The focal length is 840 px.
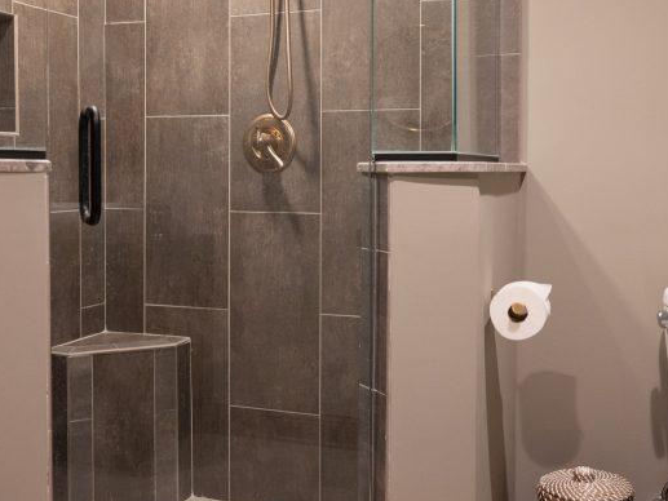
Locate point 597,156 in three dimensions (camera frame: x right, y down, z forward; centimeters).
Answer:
(76, -27, 244)

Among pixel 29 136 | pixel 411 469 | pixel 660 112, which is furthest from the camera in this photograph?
pixel 660 112

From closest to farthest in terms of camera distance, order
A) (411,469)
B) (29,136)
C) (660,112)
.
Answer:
(29,136) < (411,469) < (660,112)

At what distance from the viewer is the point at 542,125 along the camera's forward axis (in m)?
2.48

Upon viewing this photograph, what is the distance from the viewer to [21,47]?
1672mm

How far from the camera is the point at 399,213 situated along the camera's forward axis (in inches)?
74.2

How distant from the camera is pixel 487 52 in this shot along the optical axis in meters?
2.28

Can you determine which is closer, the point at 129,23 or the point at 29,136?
the point at 29,136

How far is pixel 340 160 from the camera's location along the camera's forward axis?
2003mm

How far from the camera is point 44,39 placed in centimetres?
179

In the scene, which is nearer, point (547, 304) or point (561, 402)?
point (547, 304)

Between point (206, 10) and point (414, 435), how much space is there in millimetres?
1153

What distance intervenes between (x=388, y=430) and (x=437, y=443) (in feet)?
0.45

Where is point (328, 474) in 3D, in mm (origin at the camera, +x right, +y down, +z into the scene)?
(-14, 546, 2108)

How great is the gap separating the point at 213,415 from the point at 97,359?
1.27 feet

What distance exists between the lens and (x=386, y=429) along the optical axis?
194 centimetres

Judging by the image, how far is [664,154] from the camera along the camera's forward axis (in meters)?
2.39

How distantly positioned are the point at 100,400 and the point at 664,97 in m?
1.79

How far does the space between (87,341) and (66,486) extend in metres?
0.38

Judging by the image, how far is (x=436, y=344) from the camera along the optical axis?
197 cm

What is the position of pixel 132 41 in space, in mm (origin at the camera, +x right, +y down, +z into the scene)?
(-525, -543, 2136)

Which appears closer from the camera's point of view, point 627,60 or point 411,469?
point 411,469

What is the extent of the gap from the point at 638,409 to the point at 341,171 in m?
1.17
